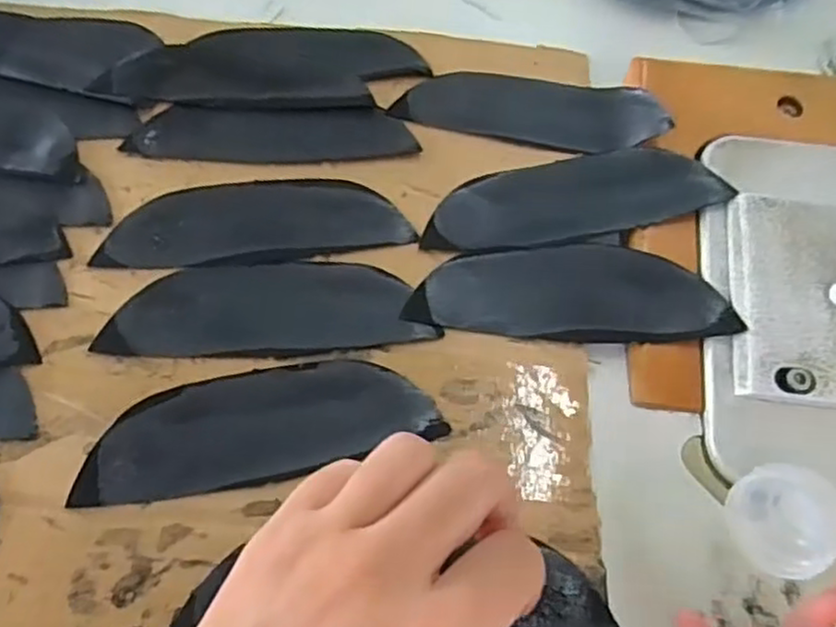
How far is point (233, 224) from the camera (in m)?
0.34
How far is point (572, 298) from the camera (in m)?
0.33
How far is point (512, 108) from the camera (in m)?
0.37
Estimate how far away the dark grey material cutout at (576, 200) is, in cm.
35.1
